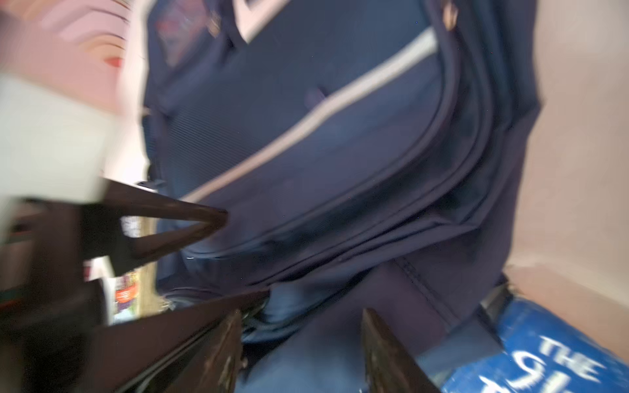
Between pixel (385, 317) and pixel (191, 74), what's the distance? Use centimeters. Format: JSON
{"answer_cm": 25.5}
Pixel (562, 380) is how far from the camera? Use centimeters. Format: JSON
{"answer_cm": 9.8}
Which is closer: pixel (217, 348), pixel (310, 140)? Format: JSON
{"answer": "pixel (217, 348)"}
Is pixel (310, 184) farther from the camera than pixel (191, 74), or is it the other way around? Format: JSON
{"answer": "pixel (191, 74)"}
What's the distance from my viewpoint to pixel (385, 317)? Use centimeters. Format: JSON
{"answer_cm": 10.1}
